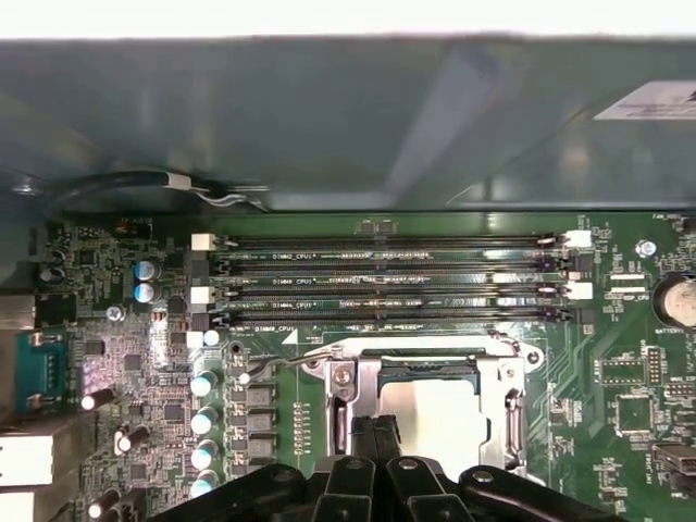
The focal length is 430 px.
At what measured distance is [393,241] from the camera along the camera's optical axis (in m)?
0.18

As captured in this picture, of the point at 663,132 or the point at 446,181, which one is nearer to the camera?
the point at 663,132

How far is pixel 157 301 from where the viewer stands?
182 mm

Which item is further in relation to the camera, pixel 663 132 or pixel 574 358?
pixel 574 358

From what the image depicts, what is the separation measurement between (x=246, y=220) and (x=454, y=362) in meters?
0.11

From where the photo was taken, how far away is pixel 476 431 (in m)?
0.18

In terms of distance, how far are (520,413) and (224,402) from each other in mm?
124

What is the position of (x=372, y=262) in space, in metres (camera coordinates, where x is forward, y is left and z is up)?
(0.184, -0.011, 0.002)

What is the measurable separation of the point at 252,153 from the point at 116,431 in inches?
5.38

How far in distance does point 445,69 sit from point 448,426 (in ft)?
0.49

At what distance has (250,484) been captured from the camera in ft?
0.33

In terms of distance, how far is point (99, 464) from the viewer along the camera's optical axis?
17.9 centimetres

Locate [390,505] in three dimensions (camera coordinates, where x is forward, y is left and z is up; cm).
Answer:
(10.0, -1.0, -5.6)

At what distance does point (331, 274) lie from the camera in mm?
184

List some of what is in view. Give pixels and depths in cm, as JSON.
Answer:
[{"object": "cpu", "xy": [442, 419], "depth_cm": 17.7}]

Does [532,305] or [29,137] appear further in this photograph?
[532,305]

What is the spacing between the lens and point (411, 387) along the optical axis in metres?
0.18

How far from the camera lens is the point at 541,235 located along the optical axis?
0.18 m
